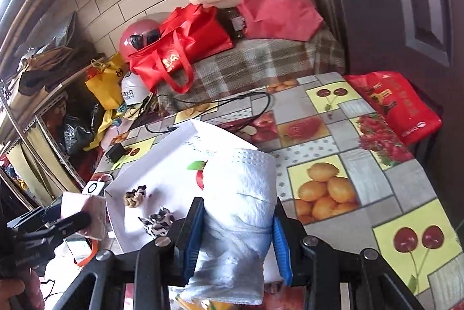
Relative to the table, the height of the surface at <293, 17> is 0.181 m.
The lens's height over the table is 0.276 m.
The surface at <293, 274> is 0.200 m above the table.
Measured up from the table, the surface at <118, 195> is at 0.027 m.
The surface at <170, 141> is 0.041 m above the table.
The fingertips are 0.171 m off the table.
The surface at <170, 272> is 0.214 m above the table.
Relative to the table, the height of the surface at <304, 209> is 0.000 m.
